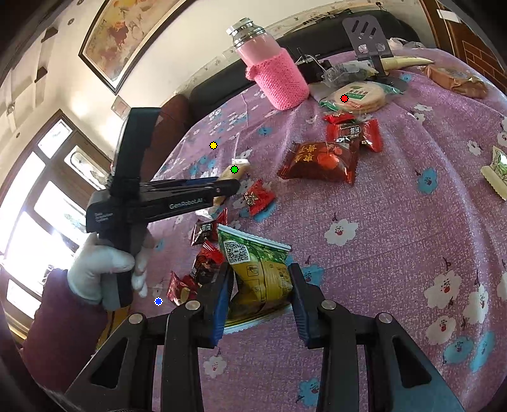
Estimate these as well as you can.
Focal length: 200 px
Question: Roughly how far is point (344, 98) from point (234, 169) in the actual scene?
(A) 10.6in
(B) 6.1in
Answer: B

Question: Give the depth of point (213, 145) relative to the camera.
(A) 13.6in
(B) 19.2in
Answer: A

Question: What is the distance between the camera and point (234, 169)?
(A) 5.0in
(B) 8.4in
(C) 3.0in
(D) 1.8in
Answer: B

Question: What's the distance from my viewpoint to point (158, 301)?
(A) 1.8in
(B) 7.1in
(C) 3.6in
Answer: B

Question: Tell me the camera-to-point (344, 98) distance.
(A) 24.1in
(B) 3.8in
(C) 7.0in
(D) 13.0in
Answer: C

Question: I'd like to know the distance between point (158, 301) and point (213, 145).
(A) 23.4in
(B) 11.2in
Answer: B

